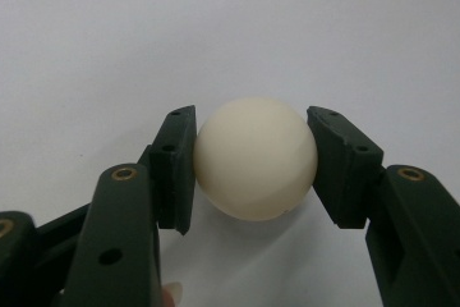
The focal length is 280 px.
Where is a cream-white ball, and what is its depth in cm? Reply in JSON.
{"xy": [254, 157], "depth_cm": 7.3}
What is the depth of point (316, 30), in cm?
14.8
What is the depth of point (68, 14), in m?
0.138
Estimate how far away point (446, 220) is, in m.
0.058
